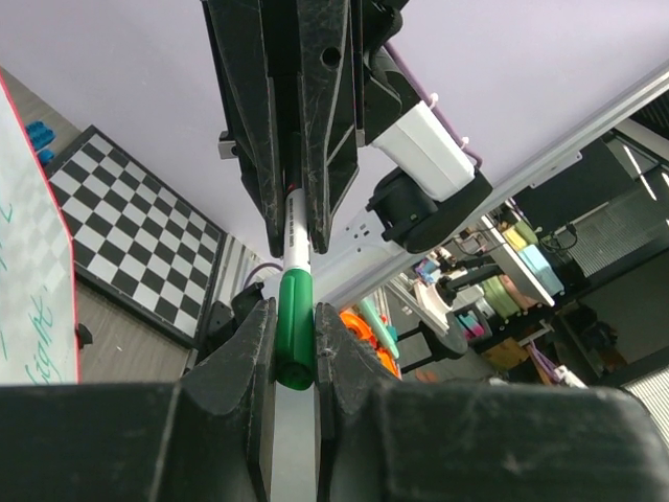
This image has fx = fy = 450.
How far does the camera sit from the surface at [447, 170]? A rough figure will do.
It's about 484 millimeters away.
Quick one: depth of the surface at [21, 207]? A rough figure will do.
378 millimeters, roughly.
Does the gap between the lens and the surface at [609, 423] exceed 77 millimeters?
no
